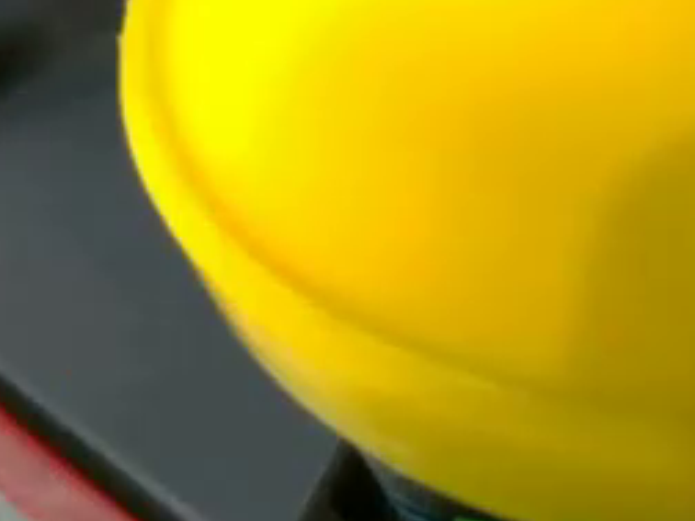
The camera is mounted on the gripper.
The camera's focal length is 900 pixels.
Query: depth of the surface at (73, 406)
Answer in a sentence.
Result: It's roughly 12.7 inches from the lens.
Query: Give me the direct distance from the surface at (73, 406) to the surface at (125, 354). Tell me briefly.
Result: Roughly 0.9 inches.
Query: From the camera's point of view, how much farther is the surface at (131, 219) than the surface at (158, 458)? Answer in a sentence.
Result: Depth difference is 2.4 inches.
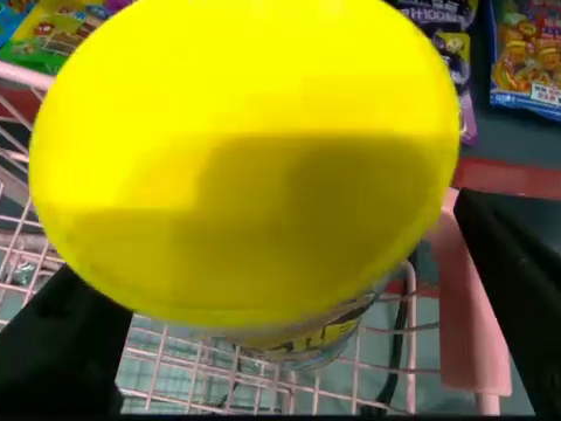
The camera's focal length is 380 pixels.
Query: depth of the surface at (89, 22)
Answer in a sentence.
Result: It's roughly 16.7 inches from the lens.
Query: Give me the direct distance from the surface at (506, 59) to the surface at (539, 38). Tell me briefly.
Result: Roughly 2.4 inches.
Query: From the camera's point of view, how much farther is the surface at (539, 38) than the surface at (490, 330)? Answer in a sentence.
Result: Depth difference is 12.7 inches.
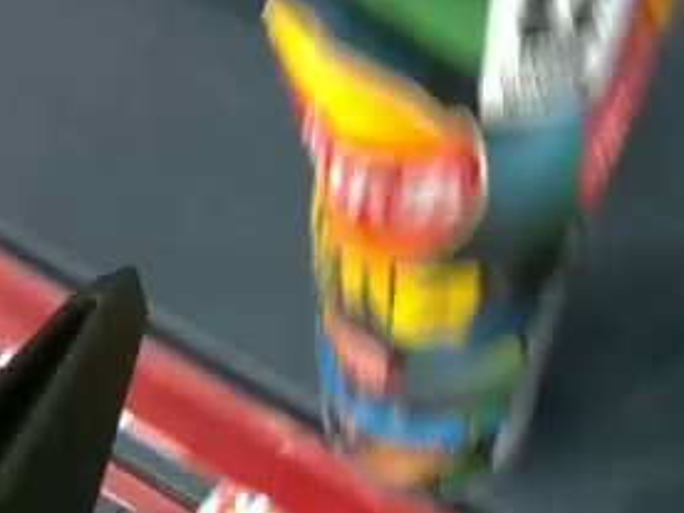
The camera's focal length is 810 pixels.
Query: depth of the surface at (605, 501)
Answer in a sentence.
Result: It's roughly 9.5 inches from the lens.
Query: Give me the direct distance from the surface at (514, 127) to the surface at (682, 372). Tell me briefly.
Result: Roughly 8.3 inches.
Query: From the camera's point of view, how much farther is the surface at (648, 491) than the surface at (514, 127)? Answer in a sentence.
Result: Depth difference is 6.2 inches.
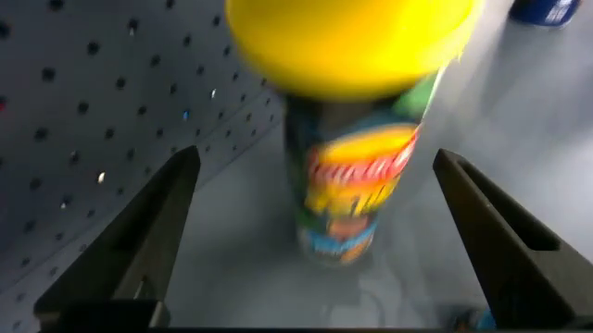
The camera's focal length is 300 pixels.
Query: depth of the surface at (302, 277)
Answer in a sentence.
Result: It's roughly 9.8 inches from the lens.
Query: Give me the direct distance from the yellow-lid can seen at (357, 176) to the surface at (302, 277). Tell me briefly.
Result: Roughly 6.0 inches.
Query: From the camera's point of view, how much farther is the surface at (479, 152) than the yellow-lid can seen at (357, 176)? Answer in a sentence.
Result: Depth difference is 6.3 inches.
